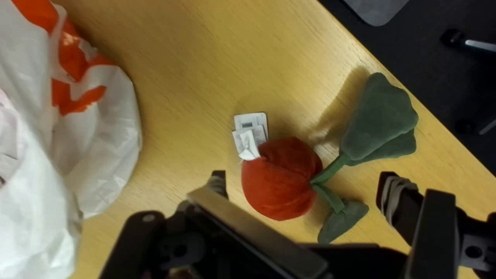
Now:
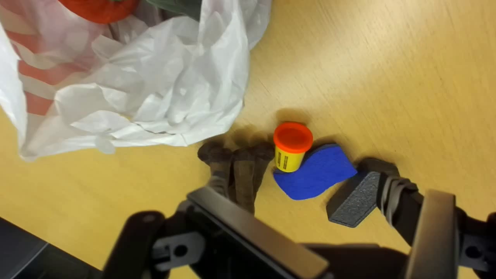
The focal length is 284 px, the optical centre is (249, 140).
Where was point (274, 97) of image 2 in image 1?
hidden
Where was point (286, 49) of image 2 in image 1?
[195, 161]
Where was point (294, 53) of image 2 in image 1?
[205, 163]
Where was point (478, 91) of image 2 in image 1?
[407, 162]
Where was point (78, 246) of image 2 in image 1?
out of view
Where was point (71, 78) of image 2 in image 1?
out of view
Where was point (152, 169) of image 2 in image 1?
out of view
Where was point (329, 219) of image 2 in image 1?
out of view
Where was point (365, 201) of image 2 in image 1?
out of view
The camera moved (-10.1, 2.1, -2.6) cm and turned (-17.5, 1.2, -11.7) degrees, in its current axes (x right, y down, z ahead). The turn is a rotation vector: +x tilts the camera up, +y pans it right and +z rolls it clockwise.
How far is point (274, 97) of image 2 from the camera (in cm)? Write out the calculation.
Same point in image 1: hidden, so can't triangulate
Depth by eye ≈ 36.3 cm
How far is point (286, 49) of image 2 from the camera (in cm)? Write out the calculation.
Same point in image 1: (195, 161)
Lens distortion: small
Corrected for the turn = (195, 161) rotated by (17.5, -1.2, 11.7) degrees = (193, 61)
Parallax in x = 193 − 286 = -93 px
Pixels from centre = 193 − 249 = -56 px
Depth = (focal length × move right − pixels from centre × move ahead) / parallax = (284 × (-10.1) − (-56) × (-2.6)) / (-93) = (-2868.4 − 145.6) / (-93) = -3014 / (-93) = 32.4 cm
